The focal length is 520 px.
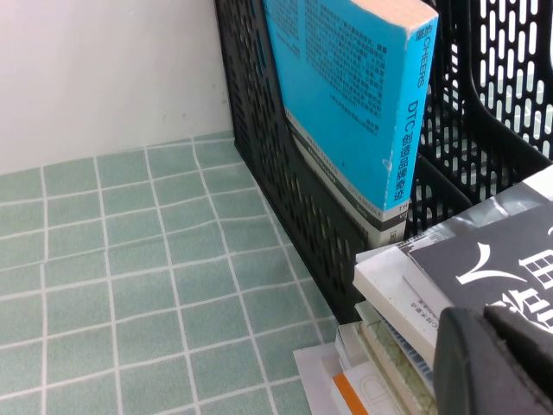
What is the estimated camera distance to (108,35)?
1.561ft

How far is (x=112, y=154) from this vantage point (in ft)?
1.854

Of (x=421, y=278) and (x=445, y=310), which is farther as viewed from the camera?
(x=421, y=278)

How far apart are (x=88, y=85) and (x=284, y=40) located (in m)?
0.252

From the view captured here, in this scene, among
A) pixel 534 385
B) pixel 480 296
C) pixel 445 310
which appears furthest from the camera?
pixel 480 296

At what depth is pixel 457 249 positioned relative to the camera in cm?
27.8

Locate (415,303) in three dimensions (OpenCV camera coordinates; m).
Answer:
(0.069, 0.046, 0.271)

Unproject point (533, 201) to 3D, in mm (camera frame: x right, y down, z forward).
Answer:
(151, -8, 316)

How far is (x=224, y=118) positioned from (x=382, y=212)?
31.5cm

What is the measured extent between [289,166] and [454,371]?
12.52 inches

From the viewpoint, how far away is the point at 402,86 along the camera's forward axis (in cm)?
24.1

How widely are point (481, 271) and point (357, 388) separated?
0.100 meters

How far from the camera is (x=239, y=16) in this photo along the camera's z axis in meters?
0.398

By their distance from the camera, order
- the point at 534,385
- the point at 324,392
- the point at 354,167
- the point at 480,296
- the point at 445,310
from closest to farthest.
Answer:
the point at 534,385, the point at 445,310, the point at 480,296, the point at 354,167, the point at 324,392

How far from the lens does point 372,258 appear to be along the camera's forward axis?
29.7 centimetres

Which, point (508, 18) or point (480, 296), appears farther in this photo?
point (508, 18)

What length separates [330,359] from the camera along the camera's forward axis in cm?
38.5

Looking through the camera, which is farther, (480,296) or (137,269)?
(137,269)

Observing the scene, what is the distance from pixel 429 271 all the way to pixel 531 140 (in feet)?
0.912

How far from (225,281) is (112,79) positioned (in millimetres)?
226

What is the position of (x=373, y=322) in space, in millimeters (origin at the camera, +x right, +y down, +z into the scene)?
(55, 64, 311)

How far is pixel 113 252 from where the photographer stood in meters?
0.465

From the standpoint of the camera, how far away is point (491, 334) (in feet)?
0.325
